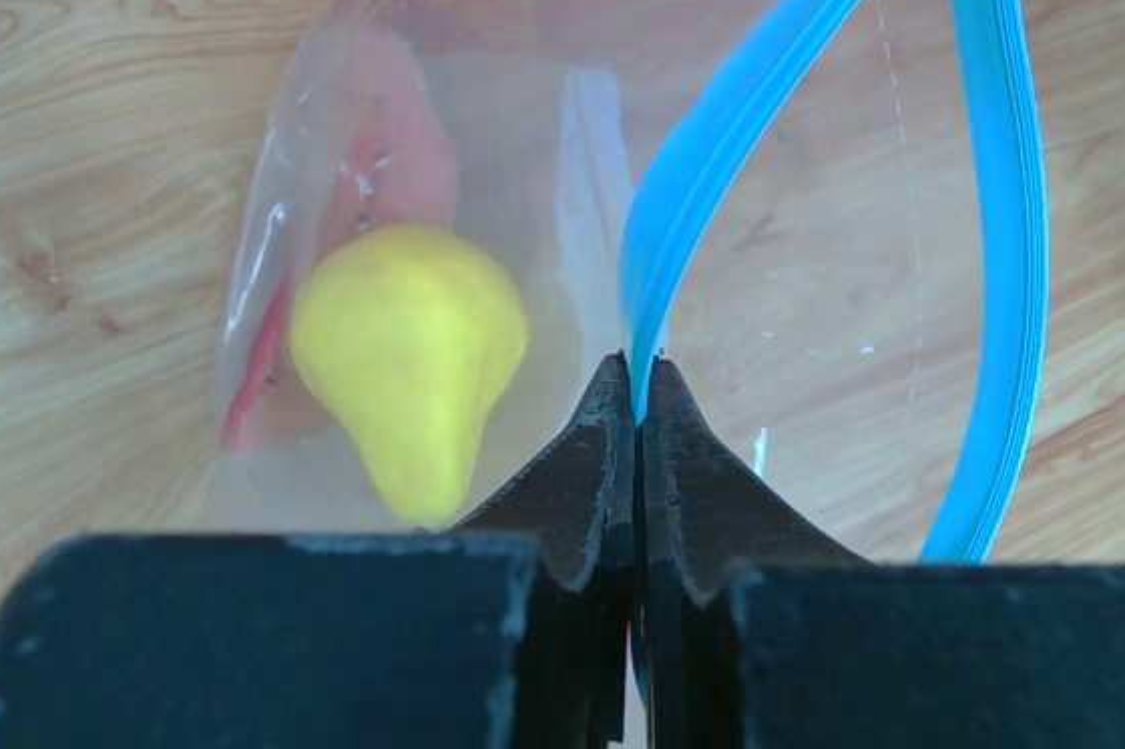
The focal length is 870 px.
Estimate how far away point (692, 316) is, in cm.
36.9
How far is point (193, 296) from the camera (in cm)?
33.2
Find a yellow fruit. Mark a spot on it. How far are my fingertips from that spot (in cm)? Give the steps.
Where the fingertips would meet: pixel (640, 377), depth ≈ 14.9 cm
Yellow fruit: pixel (410, 318), depth ≈ 25.7 cm
Forward = object depth - fingertip depth = 25.7 - 14.9 = 10.8 cm
Right of the fingertips ≈ -6.9 cm
Down from the fingertips ≈ -0.5 cm
Distance = √(forward² + right² + down²) = √(10.8² + (-6.9)² + (-0.5)²) = 12.8 cm
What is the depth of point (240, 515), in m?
0.33
